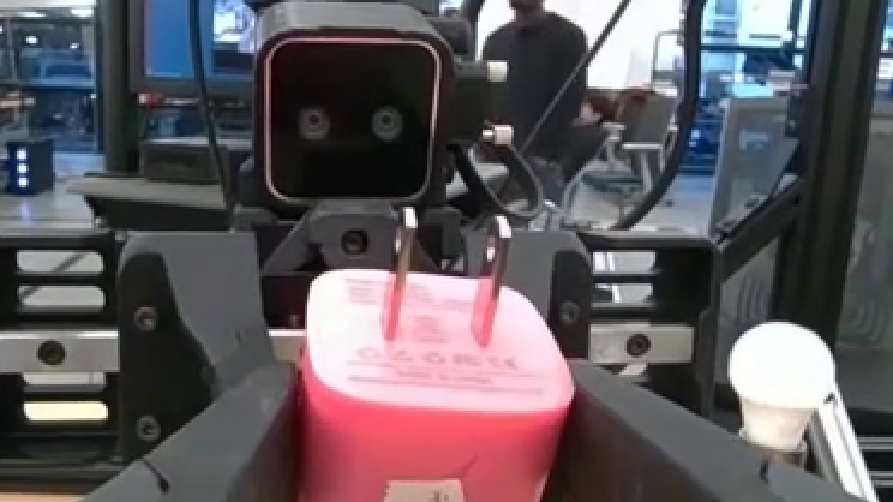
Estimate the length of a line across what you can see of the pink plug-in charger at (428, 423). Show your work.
Actual size ≈ 3.2 cm
Opposite edges: (302, 416), (561, 431)
Size in pixels = √((561 - 302)² + (431 - 416)²) = 259 px
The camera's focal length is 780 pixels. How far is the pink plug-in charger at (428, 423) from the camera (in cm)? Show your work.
Depth = focal length × actual size / size in pixels = 780 × 3.2 / 259 = 9.6 cm
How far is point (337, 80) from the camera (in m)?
0.198
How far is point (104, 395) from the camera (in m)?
0.190
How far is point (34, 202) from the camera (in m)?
5.559
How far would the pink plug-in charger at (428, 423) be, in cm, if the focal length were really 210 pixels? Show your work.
Depth = focal length × actual size / size in pixels = 210 × 3.2 / 259 = 2.6 cm
